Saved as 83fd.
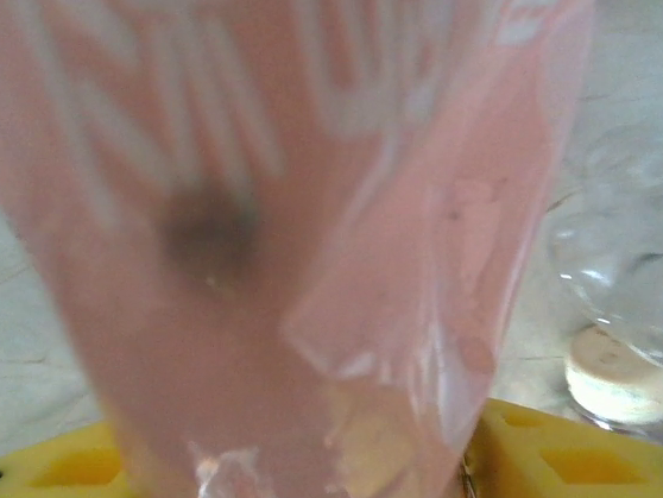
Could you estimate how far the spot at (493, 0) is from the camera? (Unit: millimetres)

106 mm

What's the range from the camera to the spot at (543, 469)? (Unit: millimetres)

63 mm

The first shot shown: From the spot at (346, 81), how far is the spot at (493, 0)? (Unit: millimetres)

40 mm

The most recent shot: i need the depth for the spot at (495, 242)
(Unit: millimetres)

131 mm

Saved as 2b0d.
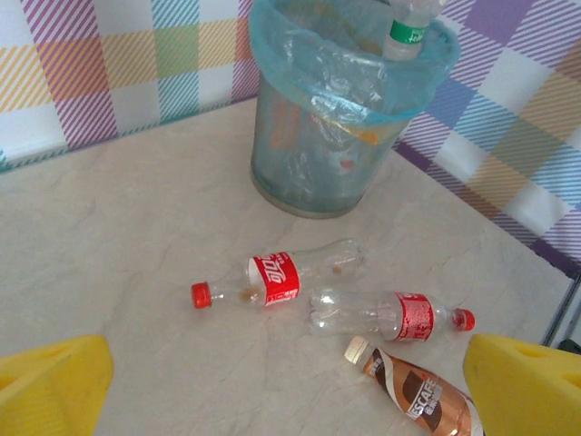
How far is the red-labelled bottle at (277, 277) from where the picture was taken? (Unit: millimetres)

440 mm

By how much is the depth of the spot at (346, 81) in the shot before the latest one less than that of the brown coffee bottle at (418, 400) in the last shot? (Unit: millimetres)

279 mm

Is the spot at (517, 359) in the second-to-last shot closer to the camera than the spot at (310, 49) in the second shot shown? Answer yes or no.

yes

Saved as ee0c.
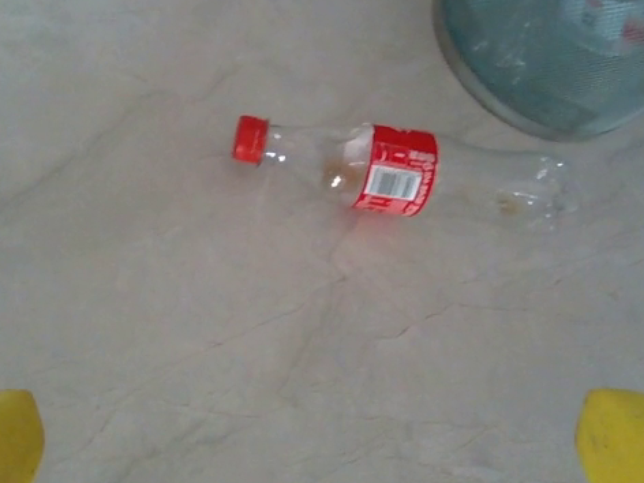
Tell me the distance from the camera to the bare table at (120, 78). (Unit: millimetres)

367 mm

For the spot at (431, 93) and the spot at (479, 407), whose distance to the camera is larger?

the spot at (431, 93)

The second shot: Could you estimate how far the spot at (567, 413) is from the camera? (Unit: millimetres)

62 mm

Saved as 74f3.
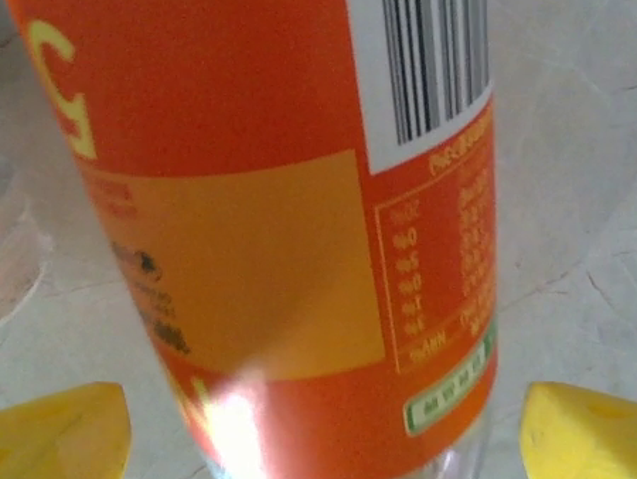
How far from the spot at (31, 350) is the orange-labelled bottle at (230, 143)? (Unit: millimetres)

96 mm

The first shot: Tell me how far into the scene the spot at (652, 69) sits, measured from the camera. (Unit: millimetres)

126 mm

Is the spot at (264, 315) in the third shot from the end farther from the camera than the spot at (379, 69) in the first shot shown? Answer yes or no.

yes

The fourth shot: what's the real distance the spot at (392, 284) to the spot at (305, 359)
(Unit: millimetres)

14 mm

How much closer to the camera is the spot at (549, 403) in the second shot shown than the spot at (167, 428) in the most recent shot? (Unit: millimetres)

75 mm

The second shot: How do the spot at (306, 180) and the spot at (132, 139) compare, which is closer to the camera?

the spot at (306, 180)

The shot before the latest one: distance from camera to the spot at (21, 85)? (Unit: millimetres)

345 mm

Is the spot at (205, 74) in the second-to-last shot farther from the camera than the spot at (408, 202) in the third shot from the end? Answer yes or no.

no

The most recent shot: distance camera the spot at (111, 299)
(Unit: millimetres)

122 mm

